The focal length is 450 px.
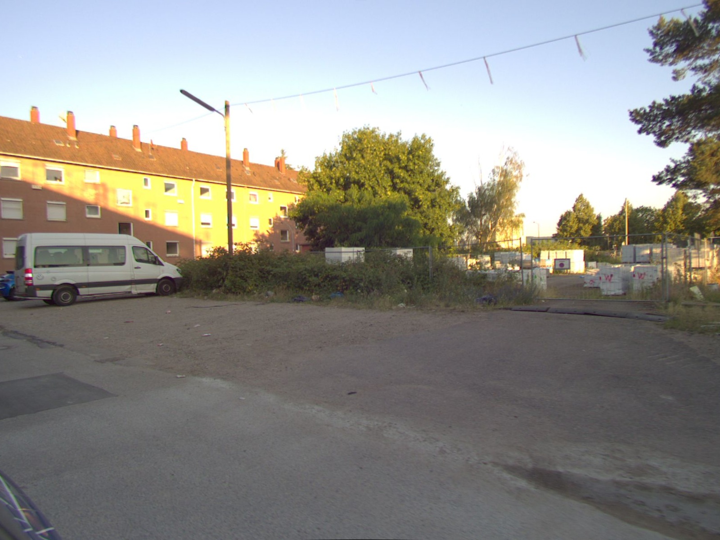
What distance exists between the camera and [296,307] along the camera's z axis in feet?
43.8

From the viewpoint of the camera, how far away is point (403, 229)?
24471mm

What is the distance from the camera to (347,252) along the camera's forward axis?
21075 millimetres

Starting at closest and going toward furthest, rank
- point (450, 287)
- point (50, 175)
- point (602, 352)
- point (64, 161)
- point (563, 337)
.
point (602, 352)
point (563, 337)
point (450, 287)
point (64, 161)
point (50, 175)

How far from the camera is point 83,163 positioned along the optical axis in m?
36.3

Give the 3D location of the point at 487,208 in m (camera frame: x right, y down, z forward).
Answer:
(13.34, -6.27, 46.96)

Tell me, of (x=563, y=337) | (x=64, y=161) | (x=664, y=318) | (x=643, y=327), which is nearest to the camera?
(x=563, y=337)

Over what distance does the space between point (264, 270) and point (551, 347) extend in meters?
12.0

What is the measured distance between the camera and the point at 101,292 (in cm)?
1801

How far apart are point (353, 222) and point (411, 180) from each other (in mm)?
7596

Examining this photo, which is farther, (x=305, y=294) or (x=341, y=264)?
(x=341, y=264)

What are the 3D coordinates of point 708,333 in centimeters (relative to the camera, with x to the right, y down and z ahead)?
(602, 106, 770)

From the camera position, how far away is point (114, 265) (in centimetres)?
1843

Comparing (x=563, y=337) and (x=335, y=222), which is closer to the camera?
(x=563, y=337)

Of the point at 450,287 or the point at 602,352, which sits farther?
the point at 450,287

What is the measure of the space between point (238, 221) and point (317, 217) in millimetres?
25254

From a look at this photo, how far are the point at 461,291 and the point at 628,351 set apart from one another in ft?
22.5

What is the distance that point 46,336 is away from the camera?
9690 mm

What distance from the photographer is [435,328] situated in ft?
29.4

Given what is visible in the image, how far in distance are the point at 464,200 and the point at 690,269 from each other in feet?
106

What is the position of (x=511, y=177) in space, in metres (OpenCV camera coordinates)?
(16.17, -9.58, 47.49)

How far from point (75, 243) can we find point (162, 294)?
370 centimetres

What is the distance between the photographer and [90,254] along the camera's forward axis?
17.9m
